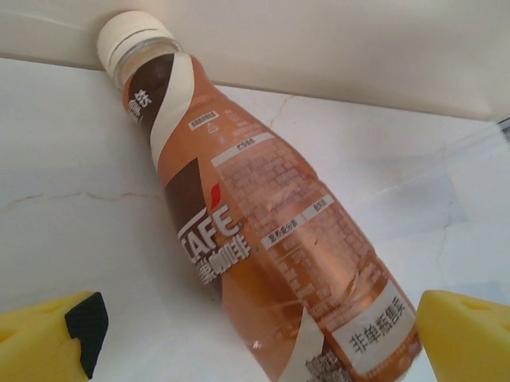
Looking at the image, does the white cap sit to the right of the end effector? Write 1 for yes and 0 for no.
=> 0
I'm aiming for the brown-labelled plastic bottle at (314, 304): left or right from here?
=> Right
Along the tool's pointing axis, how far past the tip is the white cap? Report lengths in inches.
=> About 3 inches
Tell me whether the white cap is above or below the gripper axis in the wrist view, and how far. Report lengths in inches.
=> Up: 3 inches
